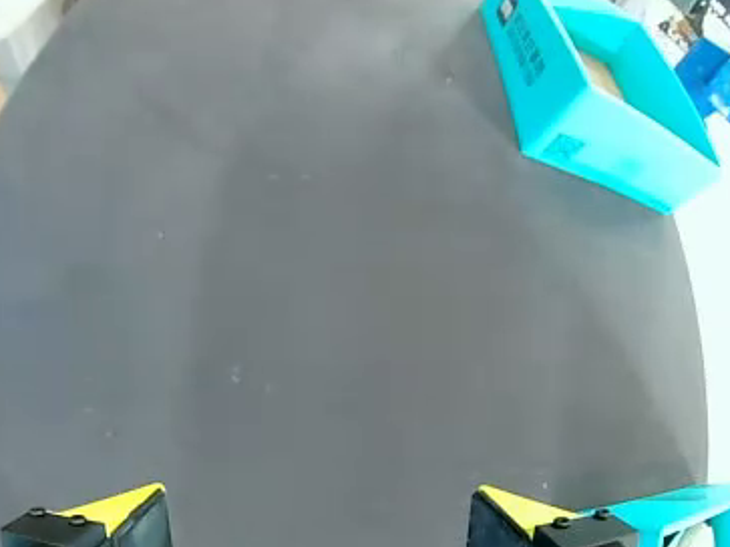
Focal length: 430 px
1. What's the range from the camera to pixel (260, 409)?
12.1 inches
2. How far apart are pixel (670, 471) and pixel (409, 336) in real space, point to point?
15.7 inches
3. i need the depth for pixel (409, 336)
14.2 inches
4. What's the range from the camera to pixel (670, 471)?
15.4 inches
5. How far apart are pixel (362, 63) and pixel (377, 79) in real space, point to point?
1.3 inches
